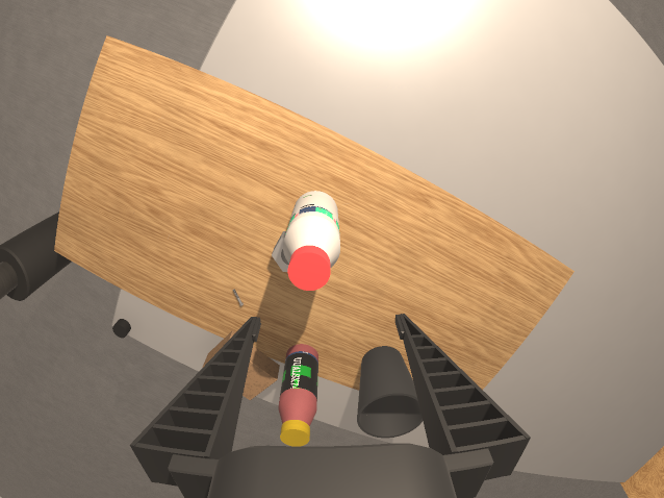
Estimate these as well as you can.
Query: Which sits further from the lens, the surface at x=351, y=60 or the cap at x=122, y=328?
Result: the cap at x=122, y=328
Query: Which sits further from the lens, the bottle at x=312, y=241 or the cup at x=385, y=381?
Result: the cup
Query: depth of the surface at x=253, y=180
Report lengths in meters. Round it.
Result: 0.37 meters
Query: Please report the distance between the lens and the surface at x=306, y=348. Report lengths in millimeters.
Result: 449 millimeters
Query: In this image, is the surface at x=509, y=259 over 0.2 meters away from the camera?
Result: yes
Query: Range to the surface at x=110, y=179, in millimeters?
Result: 370 millimeters
